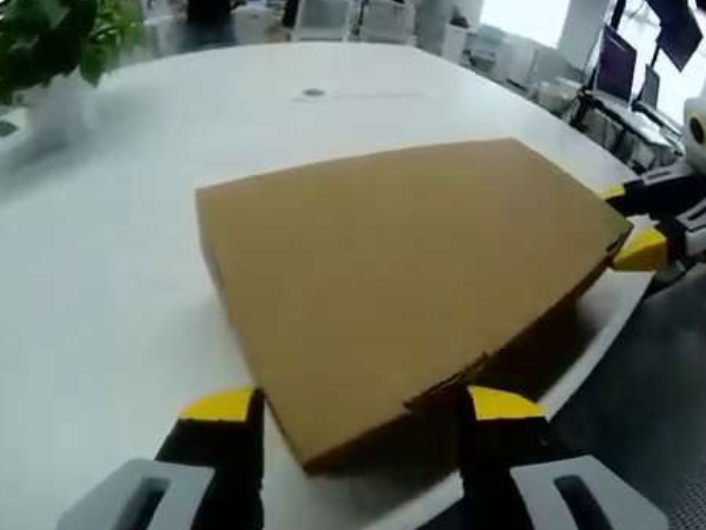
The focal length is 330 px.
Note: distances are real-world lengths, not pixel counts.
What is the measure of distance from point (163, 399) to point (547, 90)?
295.0 centimetres

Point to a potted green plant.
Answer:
(51, 33)

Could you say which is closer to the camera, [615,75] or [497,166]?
[497,166]

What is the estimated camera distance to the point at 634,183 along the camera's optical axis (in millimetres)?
214

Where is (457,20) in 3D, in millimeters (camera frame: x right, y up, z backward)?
(1487, 3491, -3566)

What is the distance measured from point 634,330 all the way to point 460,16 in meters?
5.024

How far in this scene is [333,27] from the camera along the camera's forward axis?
2.175m

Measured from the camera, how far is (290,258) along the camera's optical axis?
0.141 m

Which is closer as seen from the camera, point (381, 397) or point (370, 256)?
point (381, 397)

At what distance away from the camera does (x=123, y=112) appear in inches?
18.00

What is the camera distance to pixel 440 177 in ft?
0.664

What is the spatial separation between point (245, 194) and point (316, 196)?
0.039 metres

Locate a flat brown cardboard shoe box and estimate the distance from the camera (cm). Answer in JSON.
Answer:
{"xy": [398, 281], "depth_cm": 13.9}

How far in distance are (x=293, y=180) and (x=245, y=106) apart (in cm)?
40.4

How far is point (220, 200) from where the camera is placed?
163 millimetres

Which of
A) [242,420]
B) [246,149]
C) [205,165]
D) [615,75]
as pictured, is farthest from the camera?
[615,75]

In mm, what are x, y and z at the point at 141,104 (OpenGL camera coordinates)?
(-416, 303, -482)

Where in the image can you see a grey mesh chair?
(699, 388)

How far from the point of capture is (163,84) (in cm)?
56.5

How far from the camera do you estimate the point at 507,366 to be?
221 mm

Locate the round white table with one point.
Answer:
[58, 312]
